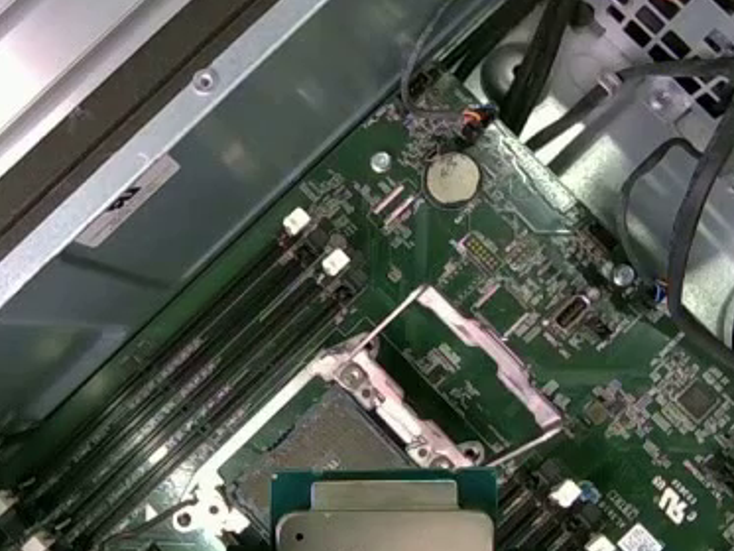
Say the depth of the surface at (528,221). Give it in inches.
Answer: It's 11.8 in away.
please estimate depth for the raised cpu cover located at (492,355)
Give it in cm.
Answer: The raised cpu cover located at (492,355) sits about 29.4 cm away.
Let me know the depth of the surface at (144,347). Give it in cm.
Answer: Depth: 29.2 cm.
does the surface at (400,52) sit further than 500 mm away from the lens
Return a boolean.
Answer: False
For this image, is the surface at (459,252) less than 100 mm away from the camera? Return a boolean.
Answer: False
